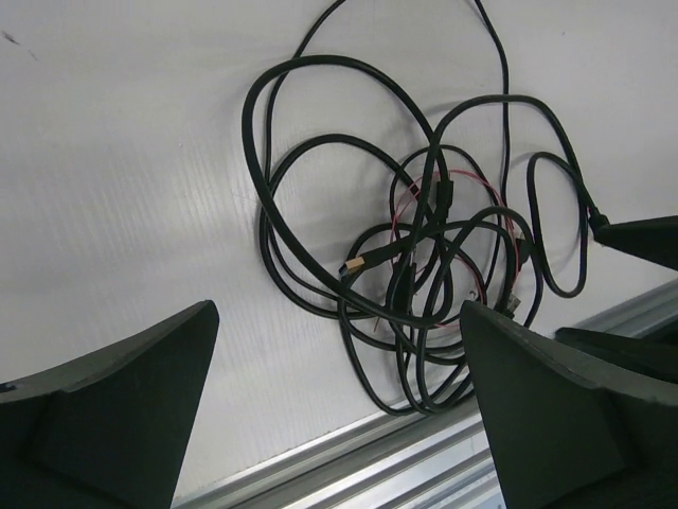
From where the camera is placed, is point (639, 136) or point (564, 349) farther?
point (639, 136)

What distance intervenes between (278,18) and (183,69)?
0.07 m

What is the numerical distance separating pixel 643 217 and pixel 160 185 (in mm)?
449

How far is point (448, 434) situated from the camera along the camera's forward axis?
0.35 meters

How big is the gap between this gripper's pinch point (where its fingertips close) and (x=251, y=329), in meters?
0.14

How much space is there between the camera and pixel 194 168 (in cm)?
24.7

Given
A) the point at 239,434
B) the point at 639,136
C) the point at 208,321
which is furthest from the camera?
the point at 639,136

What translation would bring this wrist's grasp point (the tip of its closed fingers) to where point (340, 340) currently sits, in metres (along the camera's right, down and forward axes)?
(0.011, 0.038, 0.152)

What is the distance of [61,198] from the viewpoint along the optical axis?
0.735ft

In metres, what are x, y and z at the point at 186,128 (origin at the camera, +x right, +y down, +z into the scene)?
(-0.082, -0.079, 0.242)

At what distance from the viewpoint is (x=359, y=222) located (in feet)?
0.96

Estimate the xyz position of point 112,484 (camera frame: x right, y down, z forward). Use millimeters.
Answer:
(-44, 45, 85)

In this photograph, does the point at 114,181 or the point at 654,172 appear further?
the point at 654,172

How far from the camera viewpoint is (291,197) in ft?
0.89

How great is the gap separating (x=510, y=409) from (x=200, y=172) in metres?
0.21

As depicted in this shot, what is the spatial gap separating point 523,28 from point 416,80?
4.40 inches

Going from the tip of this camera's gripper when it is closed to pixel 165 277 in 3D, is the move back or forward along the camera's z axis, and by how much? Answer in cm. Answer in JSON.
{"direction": "forward", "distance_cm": 10.1}

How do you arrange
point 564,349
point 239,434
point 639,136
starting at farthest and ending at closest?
point 639,136 → point 239,434 → point 564,349

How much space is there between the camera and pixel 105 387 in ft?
0.27

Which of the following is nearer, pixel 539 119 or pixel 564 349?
pixel 564 349

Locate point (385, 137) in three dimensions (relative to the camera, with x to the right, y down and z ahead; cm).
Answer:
(4.0, -8.9, 29.0)

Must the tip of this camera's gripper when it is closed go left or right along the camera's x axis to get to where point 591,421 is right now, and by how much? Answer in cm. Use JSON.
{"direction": "right", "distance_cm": 4.7}

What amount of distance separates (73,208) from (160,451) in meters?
0.17

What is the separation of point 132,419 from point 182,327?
32 mm

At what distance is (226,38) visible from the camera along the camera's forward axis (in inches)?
9.56

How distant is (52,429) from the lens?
0.07 metres

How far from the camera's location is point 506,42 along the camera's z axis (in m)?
0.32
